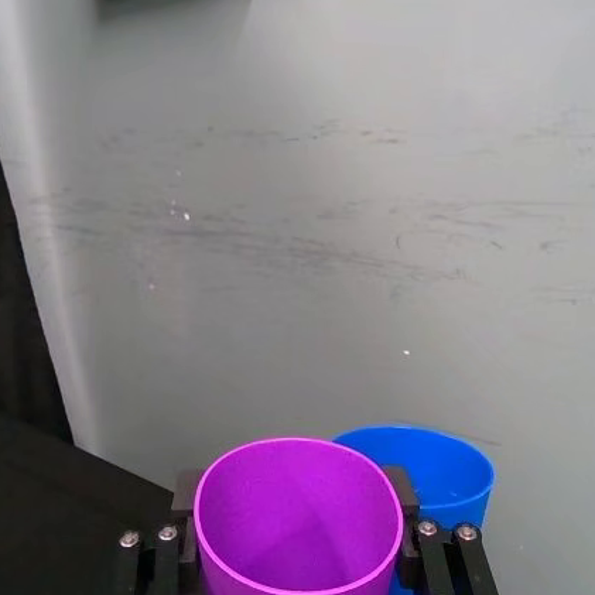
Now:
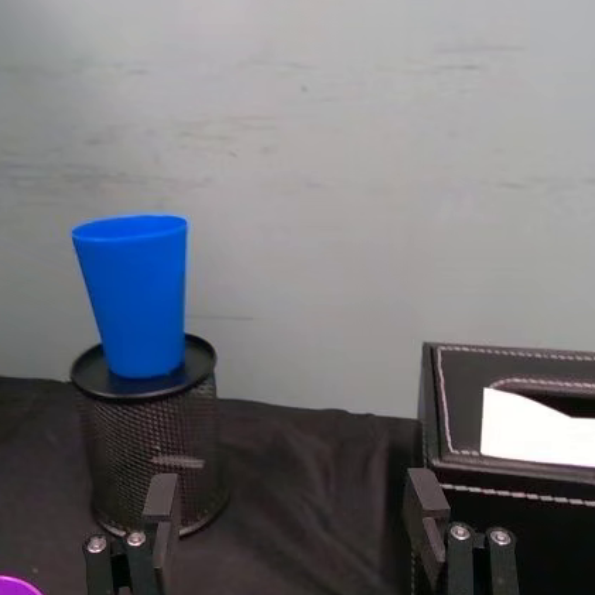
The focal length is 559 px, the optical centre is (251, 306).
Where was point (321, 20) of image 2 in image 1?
out of view
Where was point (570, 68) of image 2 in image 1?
out of view
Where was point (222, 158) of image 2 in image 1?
[483, 249]
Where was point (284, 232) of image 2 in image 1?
[559, 348]
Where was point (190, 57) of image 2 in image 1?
[455, 125]
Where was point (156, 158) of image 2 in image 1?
[397, 241]
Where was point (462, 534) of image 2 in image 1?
on the gripper
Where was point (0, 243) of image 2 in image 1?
[218, 309]
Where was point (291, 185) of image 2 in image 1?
[578, 292]
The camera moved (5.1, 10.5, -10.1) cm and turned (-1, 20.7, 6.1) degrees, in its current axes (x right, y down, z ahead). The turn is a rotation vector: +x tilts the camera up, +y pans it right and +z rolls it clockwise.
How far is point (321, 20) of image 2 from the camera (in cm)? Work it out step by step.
In image 1: out of view, so can't triangulate
Depth by eye ≈ 61.9 cm
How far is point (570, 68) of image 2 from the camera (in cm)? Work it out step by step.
In image 1: out of view, so can't triangulate
Depth by eye ≈ 58.0 cm
